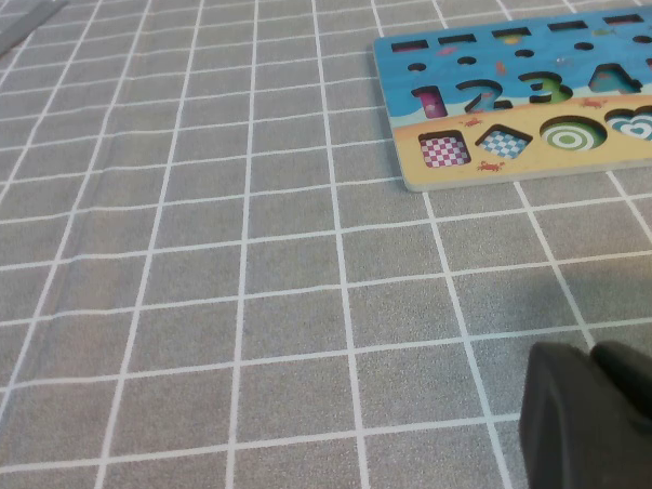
[request] what is distance of the spot at pixel (205, 317) to the camera
[reply] 31.0 centimetres
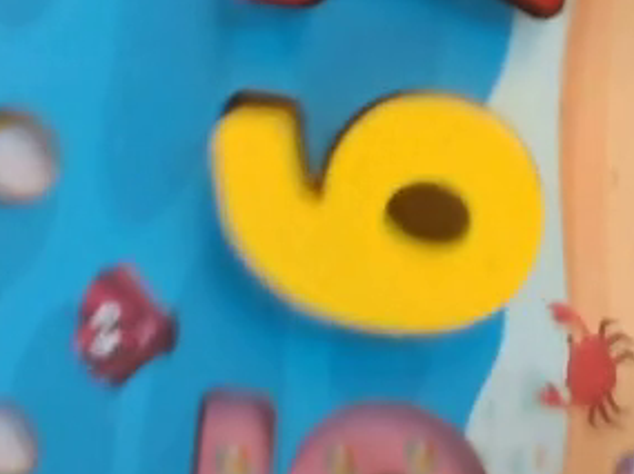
[request] what is distance of the spot at pixel (170, 357) to the camera
[reply] 18.5 centimetres
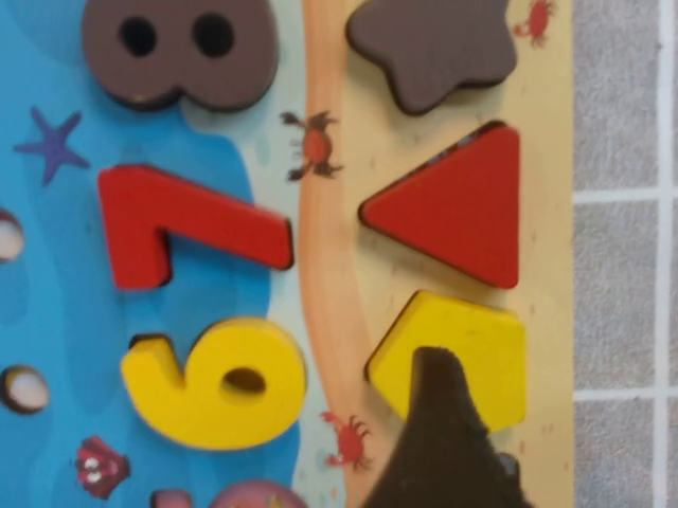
[request] what is distance of the spot at pixel (47, 152) to the camera
[reply] 15.1 centimetres
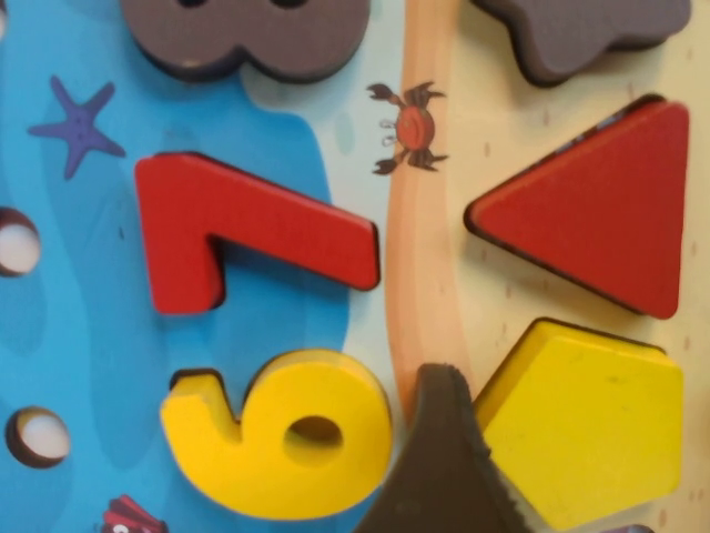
[request] what is distance of the spot at pixel (619, 243) to the camera
[reply] 10.7 centimetres
